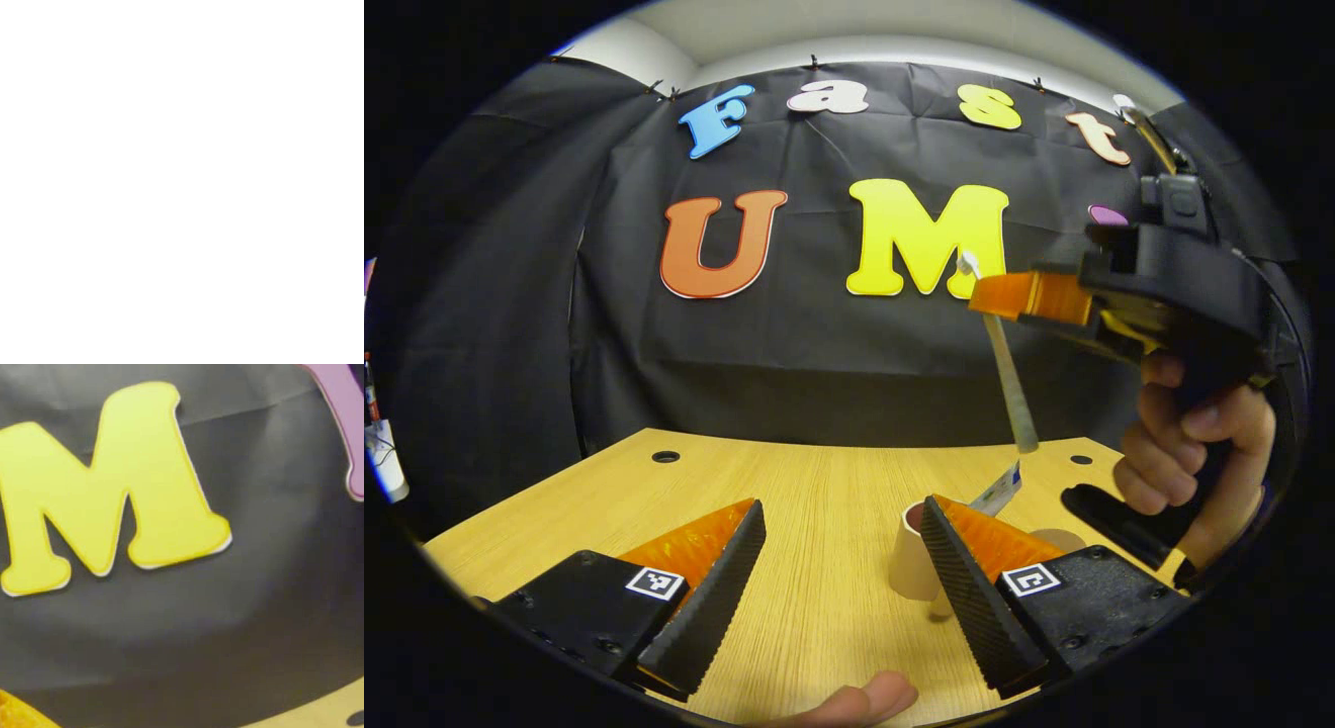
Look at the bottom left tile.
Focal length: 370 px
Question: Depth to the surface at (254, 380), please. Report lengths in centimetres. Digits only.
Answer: 57.7

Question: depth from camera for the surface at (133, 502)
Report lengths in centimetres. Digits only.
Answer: 56.0

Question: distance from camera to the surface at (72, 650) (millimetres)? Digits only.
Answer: 531

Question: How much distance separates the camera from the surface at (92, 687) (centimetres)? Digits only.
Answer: 52.7

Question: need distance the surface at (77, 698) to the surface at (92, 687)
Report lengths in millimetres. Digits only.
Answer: 34

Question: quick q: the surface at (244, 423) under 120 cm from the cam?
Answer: Yes

